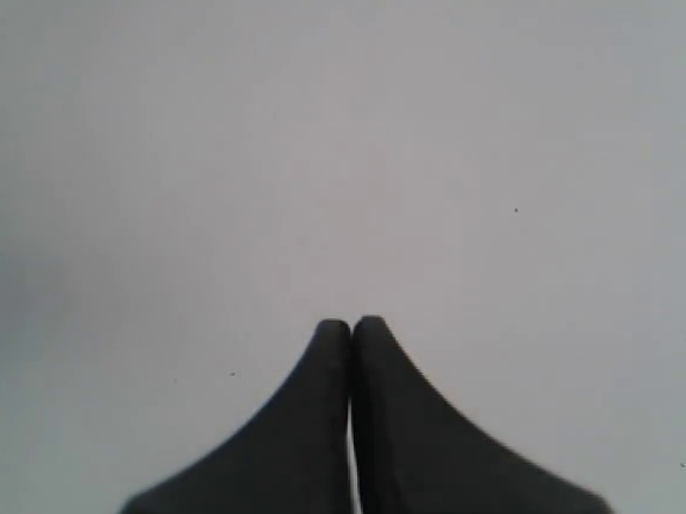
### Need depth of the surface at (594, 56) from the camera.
0.197 metres.

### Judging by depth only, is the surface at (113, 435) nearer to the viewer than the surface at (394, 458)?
No.

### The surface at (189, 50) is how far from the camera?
0.219 metres.

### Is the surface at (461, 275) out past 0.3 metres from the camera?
No.

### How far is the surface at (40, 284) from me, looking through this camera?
0.258 metres.

